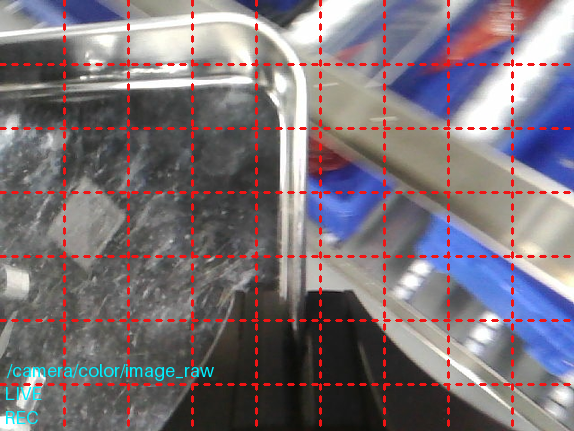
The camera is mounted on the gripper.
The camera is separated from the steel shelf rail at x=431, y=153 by 30.7 cm.
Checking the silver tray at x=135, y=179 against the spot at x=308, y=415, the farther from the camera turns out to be the silver tray at x=135, y=179.
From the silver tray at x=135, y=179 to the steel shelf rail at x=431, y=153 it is 21.8 cm.
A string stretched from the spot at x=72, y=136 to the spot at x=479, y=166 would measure 23.5 cm.
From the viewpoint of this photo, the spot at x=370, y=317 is 10.1 cm away.
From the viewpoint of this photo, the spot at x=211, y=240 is 14.4 cm away.
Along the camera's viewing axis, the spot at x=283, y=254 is 12.3 cm out.
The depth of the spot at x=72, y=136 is 16.8 cm.
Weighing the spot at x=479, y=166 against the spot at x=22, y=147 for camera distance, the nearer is the spot at x=22, y=147.
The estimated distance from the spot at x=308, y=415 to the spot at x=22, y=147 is 16.2 cm.
